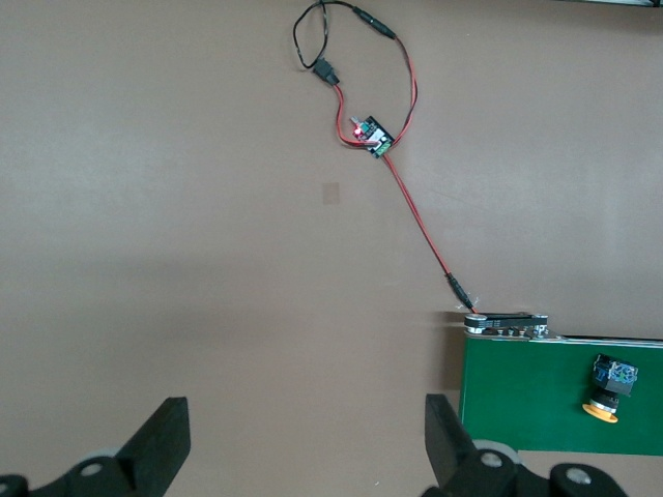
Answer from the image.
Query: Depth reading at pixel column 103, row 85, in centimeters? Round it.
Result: 54 cm
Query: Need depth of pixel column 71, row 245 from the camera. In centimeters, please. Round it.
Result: 56 cm
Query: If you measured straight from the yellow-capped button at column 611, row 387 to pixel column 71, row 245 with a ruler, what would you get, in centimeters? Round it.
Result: 75 cm
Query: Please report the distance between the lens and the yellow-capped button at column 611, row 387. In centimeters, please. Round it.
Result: 51 cm
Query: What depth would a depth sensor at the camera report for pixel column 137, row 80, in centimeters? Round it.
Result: 54 cm
